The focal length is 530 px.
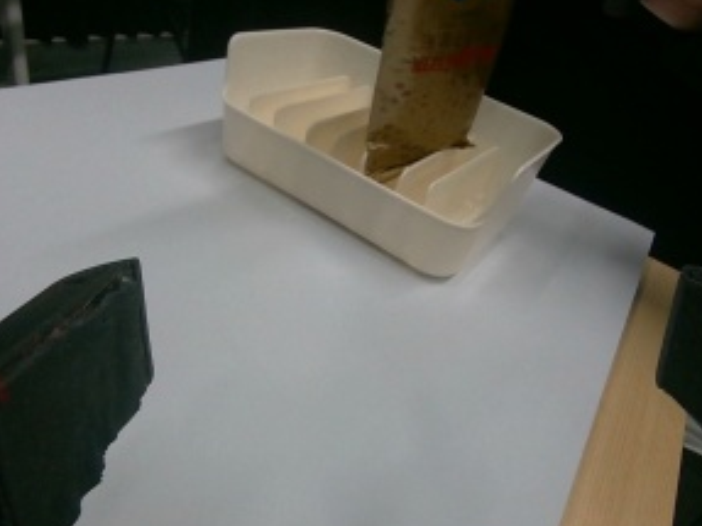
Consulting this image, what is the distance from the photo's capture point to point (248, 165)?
41.0 cm

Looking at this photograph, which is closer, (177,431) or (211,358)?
(177,431)

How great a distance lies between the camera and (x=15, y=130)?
388 mm

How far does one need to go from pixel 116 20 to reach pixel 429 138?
2.367 m

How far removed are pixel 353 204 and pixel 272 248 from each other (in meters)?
0.063

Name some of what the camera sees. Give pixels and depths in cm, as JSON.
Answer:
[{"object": "tray", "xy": [326, 184], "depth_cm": 37.1}]

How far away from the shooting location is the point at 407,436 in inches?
9.97

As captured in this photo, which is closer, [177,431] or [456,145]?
[177,431]

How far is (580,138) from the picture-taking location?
73.6 cm

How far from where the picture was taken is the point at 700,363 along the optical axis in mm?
79

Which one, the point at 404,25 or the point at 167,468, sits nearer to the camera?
the point at 167,468

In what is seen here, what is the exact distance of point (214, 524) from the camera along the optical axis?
19.9 centimetres

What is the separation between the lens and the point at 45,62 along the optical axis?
2003mm

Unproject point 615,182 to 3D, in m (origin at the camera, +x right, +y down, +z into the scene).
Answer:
(0.362, -0.110, 0.721)

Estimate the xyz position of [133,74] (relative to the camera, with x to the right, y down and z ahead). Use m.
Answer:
(-0.214, -0.186, 0.523)

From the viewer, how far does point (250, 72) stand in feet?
1.368

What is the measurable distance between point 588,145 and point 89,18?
2.185 metres

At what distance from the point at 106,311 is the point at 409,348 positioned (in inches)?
9.65
